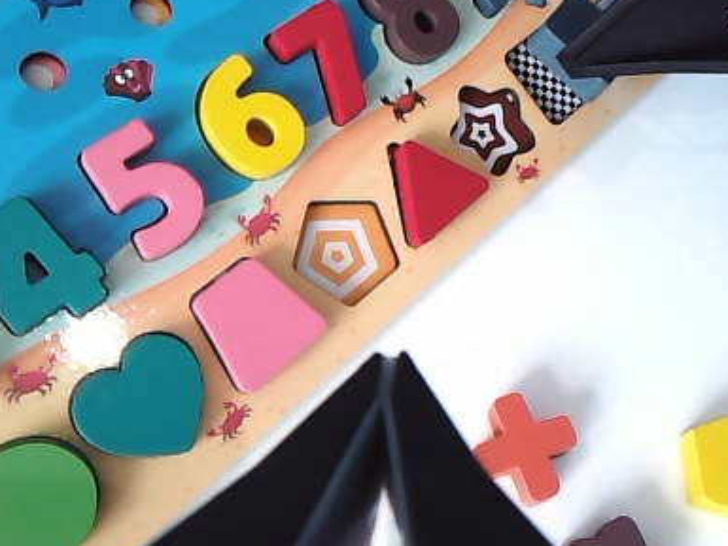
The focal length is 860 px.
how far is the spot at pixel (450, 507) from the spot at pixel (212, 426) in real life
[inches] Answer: approximately 8.2 in
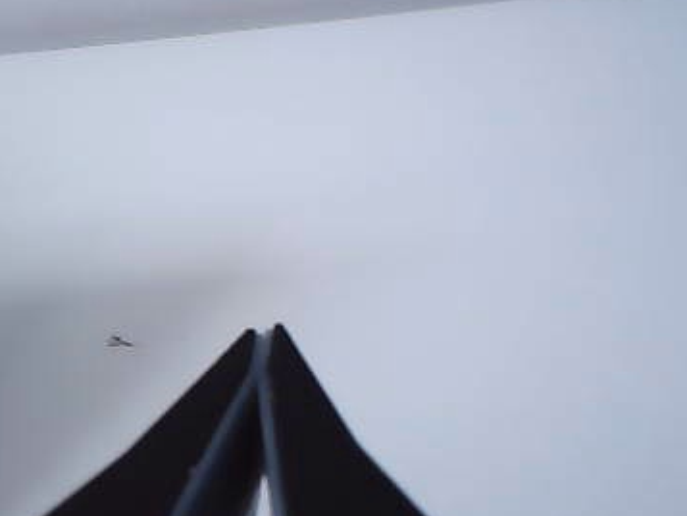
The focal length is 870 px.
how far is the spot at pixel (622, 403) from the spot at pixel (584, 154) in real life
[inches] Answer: approximately 6.0 in
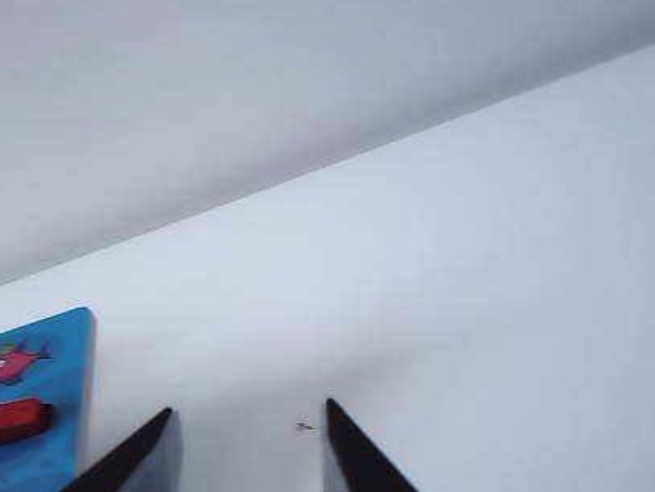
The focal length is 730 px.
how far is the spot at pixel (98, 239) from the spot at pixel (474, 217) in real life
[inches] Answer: approximately 13.9 in
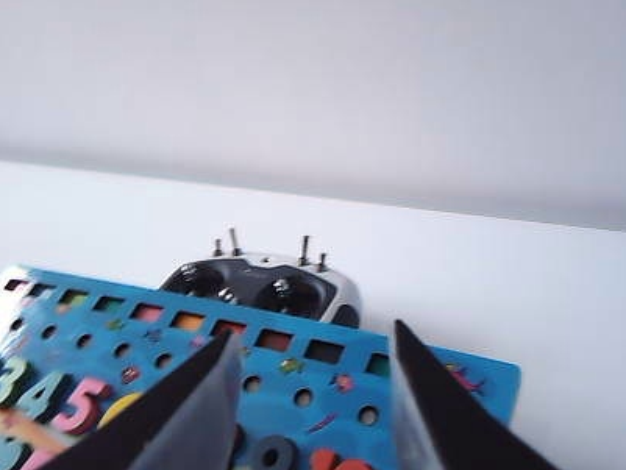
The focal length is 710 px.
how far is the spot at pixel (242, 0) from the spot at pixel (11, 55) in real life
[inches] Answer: approximately 13.8 in
